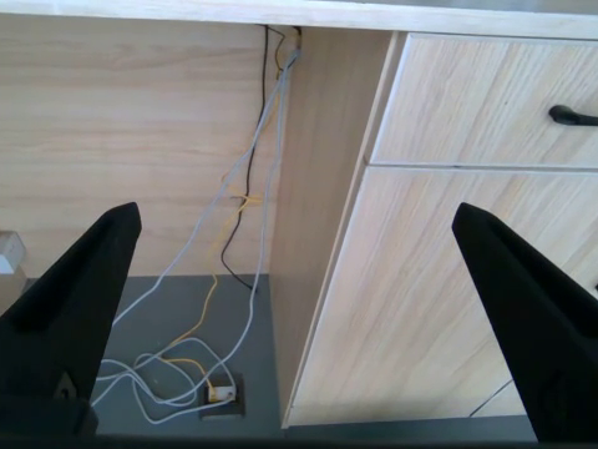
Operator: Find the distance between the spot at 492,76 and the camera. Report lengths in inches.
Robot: 13.7 in
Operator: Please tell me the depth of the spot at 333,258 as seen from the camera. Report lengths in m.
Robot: 0.510 m
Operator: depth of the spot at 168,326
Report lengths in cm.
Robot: 115.4 cm
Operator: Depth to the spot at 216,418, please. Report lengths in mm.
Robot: 1014 mm
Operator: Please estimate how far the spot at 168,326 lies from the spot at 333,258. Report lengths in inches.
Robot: 31.5 in
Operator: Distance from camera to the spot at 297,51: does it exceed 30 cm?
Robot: yes
